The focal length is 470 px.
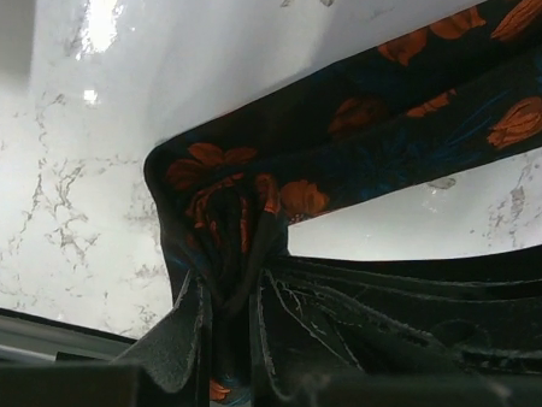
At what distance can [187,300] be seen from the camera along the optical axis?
0.111m

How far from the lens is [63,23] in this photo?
0.479ft

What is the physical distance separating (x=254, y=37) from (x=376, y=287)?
0.284 feet

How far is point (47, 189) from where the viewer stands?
182mm

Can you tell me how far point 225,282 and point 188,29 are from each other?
0.080 metres

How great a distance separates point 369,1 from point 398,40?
0.60 inches

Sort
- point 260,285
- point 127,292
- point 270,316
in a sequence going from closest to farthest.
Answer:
point 270,316
point 260,285
point 127,292

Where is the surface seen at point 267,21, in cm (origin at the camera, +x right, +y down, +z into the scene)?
(-0.1, -5.7, 15.1)

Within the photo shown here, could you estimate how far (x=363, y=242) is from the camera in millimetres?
208

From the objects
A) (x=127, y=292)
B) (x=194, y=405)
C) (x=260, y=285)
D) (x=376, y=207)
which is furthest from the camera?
(x=127, y=292)

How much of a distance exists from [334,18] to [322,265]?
0.077 metres

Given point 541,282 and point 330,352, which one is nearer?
point 330,352

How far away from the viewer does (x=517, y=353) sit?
91 millimetres

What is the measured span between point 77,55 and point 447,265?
0.428 ft

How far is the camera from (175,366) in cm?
7.4

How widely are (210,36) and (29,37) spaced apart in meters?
0.058

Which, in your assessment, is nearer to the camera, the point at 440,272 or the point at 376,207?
the point at 440,272

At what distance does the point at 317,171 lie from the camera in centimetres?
17.2

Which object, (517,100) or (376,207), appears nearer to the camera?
(517,100)

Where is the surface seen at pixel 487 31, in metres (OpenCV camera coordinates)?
(0.067, -0.053, 0.152)

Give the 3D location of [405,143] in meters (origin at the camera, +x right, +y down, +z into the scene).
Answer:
(0.045, -0.020, 0.165)

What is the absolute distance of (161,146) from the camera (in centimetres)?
17.2

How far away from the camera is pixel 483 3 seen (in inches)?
5.86
